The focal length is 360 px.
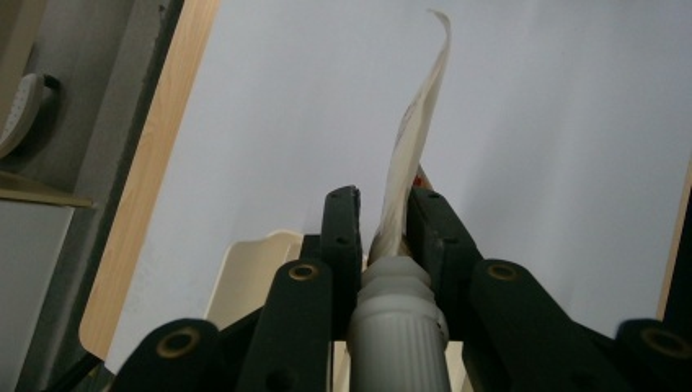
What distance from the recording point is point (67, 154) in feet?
4.517

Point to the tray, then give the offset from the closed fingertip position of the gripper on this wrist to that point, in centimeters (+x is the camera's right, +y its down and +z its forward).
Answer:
[248,268], offset (-9.2, 5.4, 18.5)

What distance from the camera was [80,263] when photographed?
1.264 meters

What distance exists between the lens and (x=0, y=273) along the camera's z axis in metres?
1.081

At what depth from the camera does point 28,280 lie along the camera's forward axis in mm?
1168

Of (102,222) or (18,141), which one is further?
(18,141)

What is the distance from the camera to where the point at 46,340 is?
49.90 inches

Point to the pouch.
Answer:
(415, 142)

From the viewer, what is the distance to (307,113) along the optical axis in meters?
0.375

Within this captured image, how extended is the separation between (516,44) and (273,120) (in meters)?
0.248

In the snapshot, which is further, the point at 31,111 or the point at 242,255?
the point at 31,111

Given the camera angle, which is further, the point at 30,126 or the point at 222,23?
the point at 30,126

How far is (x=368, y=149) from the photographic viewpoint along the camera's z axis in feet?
1.134

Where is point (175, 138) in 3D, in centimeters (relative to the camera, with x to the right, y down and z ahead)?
(-22.0, -7.5, 45.4)

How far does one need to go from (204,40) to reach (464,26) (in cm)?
32.8

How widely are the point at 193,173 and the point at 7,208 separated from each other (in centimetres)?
104.7

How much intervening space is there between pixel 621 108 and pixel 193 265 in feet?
1.419

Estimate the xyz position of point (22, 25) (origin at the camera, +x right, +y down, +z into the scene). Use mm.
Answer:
(-947, -499, 1031)

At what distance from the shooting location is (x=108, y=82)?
4.449ft
